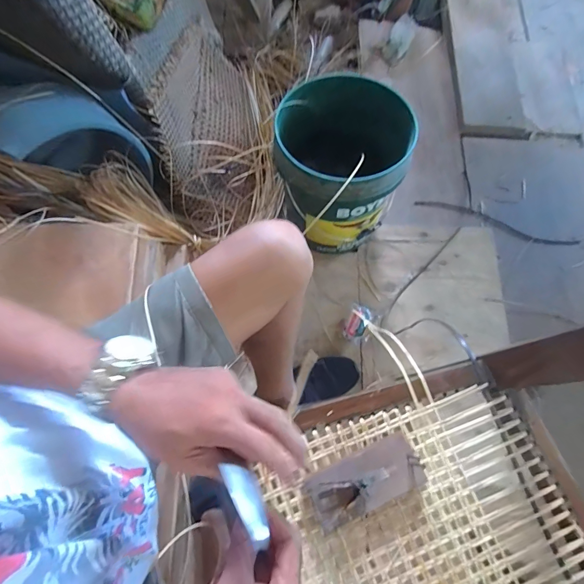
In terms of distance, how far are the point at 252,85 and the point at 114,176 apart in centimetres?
55.8

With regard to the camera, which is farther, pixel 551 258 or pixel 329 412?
pixel 551 258

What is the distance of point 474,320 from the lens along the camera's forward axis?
910 millimetres

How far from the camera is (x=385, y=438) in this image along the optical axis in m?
0.427

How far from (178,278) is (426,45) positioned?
1.271 meters

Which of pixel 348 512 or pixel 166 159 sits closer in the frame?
pixel 348 512

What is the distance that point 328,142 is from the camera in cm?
84.2

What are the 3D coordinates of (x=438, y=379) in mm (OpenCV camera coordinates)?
(189, 113, 455)

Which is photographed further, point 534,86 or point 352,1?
point 352,1

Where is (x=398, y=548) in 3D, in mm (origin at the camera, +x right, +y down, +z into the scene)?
(120, 287, 395)

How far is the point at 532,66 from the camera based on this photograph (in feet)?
3.934

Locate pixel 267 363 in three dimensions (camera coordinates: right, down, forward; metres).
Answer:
(-0.041, 0.120, 0.591)

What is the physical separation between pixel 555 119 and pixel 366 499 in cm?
133.6

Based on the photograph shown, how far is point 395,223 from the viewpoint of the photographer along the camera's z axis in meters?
0.987

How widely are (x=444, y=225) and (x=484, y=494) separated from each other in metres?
0.751

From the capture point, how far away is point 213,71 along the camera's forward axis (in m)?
0.945

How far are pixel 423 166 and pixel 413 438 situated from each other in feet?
2.829

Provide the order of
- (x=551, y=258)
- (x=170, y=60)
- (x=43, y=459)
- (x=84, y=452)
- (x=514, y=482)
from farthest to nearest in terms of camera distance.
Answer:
1. (x=551, y=258)
2. (x=170, y=60)
3. (x=514, y=482)
4. (x=84, y=452)
5. (x=43, y=459)

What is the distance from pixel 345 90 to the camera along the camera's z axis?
30.29 inches

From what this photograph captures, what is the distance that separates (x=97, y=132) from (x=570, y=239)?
1.218 metres

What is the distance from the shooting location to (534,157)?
1.094 metres

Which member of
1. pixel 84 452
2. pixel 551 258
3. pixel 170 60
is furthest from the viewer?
pixel 551 258

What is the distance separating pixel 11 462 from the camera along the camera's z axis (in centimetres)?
26.9
